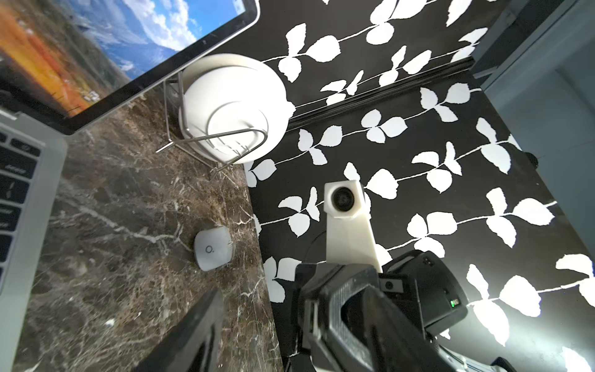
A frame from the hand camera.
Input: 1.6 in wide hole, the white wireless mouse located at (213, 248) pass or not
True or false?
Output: False.
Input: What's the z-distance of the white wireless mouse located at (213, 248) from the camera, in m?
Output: Somewhere near 0.340 m.
